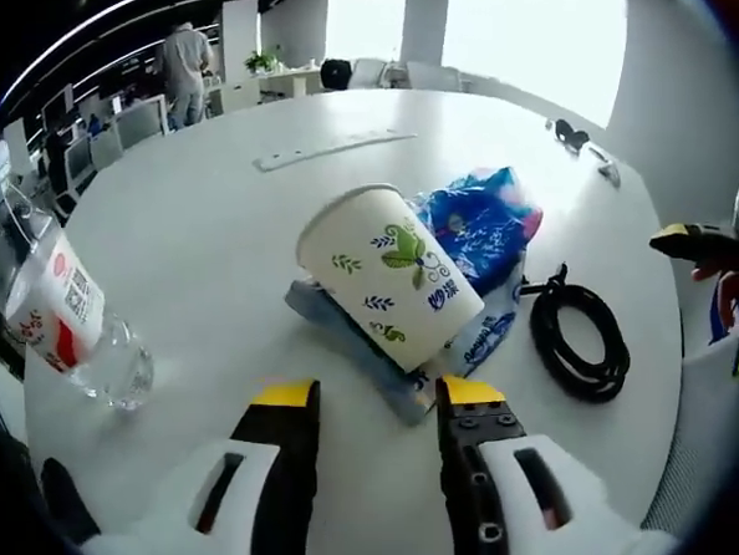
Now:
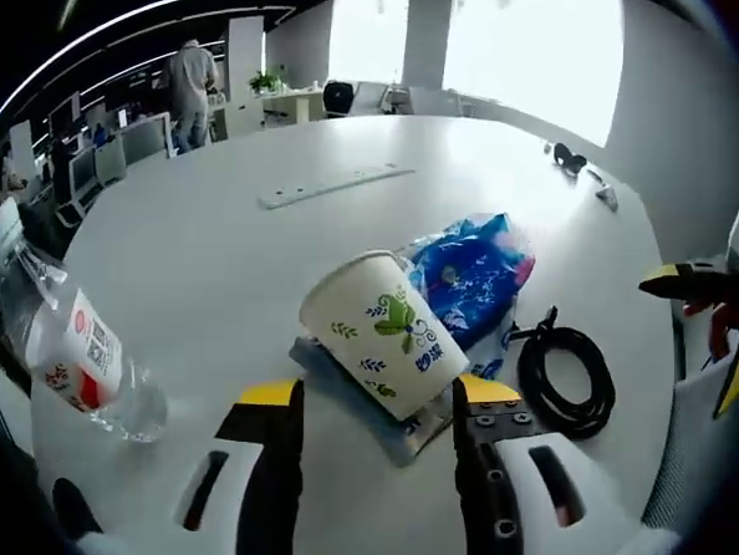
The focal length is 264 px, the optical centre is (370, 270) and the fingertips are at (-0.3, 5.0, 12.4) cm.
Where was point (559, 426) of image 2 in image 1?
[574, 386]
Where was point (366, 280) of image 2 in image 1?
[370, 210]
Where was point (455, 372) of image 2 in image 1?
[469, 317]
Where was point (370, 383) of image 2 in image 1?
[375, 326]
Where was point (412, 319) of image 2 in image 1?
[422, 251]
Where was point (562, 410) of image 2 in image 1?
[578, 369]
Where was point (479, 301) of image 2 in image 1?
[488, 250]
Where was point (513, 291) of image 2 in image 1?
[521, 245]
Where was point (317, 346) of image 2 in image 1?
[318, 291]
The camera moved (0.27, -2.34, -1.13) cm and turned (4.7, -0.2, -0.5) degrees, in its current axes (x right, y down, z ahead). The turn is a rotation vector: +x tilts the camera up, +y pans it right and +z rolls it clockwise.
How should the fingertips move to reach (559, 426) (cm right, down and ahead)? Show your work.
Same point in image 1: (574, 386)
Lens distortion: noticeable, but triangulation still works here
Corrected for the turn = (574, 386) rotated by (-4.7, 0.2, 0.5) degrees = (583, 415)
Parallax in x = 583 − 559 = 24 px
Pixels from centre = 583 − 370 = 213 px
Depth = (focal length × move right − pixels from centre × move ahead) ÷ parallax = (264 × 0.27 − 213 × (-1.13)) ÷ 24 = (71.28 − (-240.69)) ÷ 24 = 311.97 ÷ 24 = 13.0 cm
Right of the camera ≈ 13.9 cm
Down from the camera ≈ 11.4 cm
From the fingertips = (right, down, depth) − fingertips = (13.9, 11.4, 13.0) − (-0.3, 5.0, 12.4) = (14.2, 6.4, 0.6) cm
Between the fingers? no
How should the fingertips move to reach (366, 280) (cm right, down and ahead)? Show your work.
Same point in image 1: (370, 210)
Lens distortion: small
Corrected for the turn = (370, 210) rotated by (-4.7, 0.2, 0.5) degrees = (371, 232)
Parallax in y = 232 − 280 = -48 px
Pixels from centre = 232 − 270 = -38 px
Depth = (focal length × move down − pixels from centre × move ahead) ÷ parallax = (264 × (-2.34) − (-38) × (-1.13)) ÷ (-48) = (-617.76 − 42.94) ÷ (-48) = -660.7 ÷ (-48) = 13.8 cm
Right of the camera = (x − centre x) × depth ÷ focal length = (366 − 370) × 13.8 ÷ 264 = -0.2 cm
Down from the camera = (y − centre y) × depth ÷ focal length = (280 − 270) × 13.8 ÷ 264 = 0.5 cm
From the fingertips = (right, down, depth) − fingertips = (-0.2, 0.5, 13.8) − (-0.3, 5.0, 12.4) = (0.1, -4.5, 1.4) cm
Between the fingers? no
